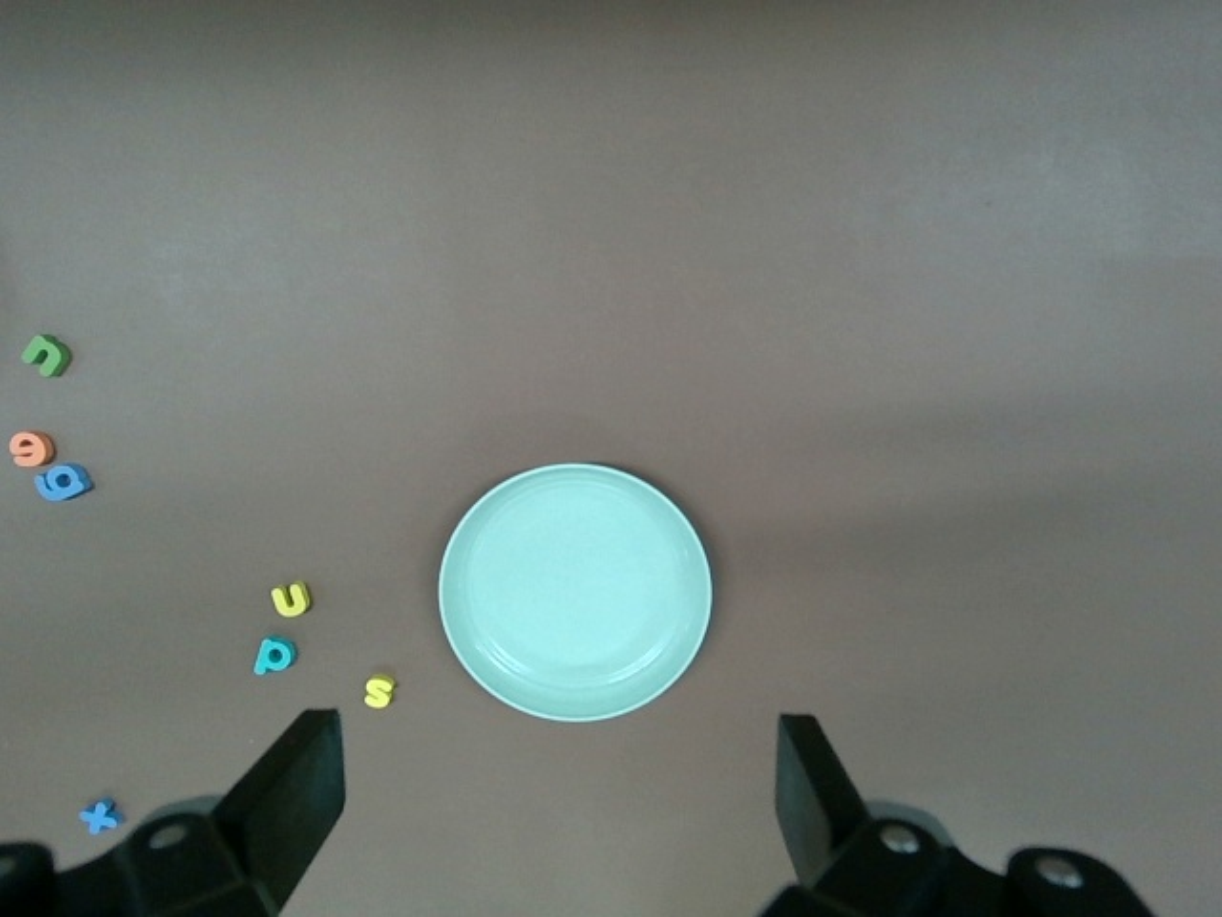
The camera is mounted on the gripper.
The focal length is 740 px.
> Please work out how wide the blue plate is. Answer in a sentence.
That'd be about 19.8 centimetres.
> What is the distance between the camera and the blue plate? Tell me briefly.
Roughly 55.7 centimetres.
